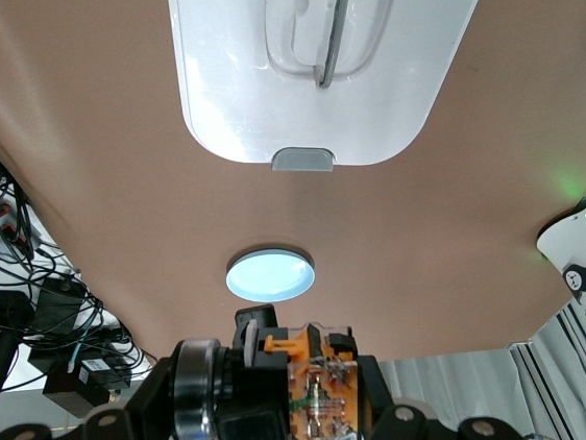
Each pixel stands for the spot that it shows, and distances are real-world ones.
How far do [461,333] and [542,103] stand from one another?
0.787 m

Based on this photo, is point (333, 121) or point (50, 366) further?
point (50, 366)

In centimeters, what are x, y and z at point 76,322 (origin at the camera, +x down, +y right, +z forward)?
(23.3, -49.0, 90.5)

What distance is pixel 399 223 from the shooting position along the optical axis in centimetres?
75.8

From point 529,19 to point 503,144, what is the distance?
0.197m

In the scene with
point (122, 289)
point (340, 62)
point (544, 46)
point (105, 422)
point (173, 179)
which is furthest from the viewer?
point (122, 289)

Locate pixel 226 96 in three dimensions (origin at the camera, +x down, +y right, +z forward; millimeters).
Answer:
(-110, -59, 360)

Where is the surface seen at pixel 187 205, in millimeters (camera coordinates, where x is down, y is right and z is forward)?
(-23, -176, 670)

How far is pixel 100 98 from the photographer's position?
509 millimetres

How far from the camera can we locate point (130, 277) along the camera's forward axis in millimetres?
813

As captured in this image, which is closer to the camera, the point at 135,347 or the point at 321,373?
the point at 321,373

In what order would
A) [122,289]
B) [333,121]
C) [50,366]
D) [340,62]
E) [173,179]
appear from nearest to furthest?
1. [340,62]
2. [333,121]
3. [173,179]
4. [122,289]
5. [50,366]

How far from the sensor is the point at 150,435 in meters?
0.122

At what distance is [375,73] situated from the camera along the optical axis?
13.95 inches

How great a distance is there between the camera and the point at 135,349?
104.6cm

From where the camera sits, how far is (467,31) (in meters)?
0.488

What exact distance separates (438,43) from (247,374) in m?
0.318

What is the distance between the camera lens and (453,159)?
0.644 meters

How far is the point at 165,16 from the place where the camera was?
0.443 meters

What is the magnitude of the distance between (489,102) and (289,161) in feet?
1.100

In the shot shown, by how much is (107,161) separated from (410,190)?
0.482 m

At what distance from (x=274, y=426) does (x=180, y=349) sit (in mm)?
43

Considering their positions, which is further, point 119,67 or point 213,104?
point 119,67
